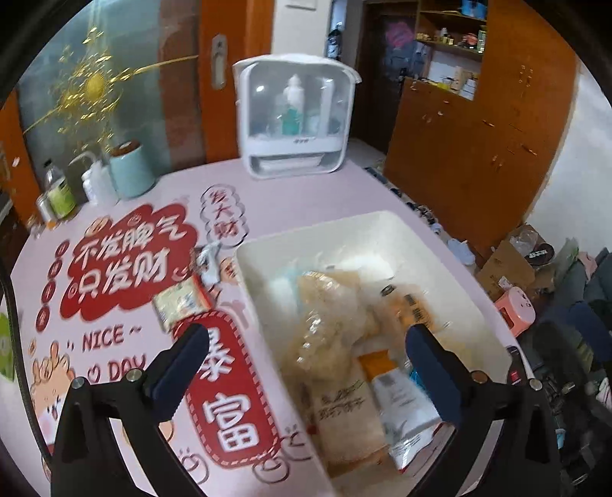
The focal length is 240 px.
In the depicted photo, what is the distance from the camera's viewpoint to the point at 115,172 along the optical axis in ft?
1.352

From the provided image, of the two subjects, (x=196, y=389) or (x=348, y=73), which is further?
(x=348, y=73)

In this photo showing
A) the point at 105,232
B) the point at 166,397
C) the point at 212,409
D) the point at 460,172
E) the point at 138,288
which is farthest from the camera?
the point at 460,172

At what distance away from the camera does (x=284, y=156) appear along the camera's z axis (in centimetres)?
50.9

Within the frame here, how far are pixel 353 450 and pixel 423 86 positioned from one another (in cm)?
218.4

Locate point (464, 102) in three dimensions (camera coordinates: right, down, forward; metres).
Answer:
(1.144, -1.122, 1.102)

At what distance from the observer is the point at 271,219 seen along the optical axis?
0.448 metres

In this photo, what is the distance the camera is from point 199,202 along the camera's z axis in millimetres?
473

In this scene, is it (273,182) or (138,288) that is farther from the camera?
(273,182)

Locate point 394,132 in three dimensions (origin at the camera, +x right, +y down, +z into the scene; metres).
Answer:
(0.833, -1.177, 1.847)

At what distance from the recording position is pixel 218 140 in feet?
1.916

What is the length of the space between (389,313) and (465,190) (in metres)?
1.688

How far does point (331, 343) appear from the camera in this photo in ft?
0.725

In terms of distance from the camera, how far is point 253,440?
7.81 inches

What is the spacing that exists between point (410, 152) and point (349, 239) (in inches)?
74.88

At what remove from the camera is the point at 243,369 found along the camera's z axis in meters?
0.257

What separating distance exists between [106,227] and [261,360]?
18.76 inches

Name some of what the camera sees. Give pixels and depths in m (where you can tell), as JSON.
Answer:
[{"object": "white bin", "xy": [245, 268]}, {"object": "small yellow-green packet", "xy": [180, 302], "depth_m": 0.290}]
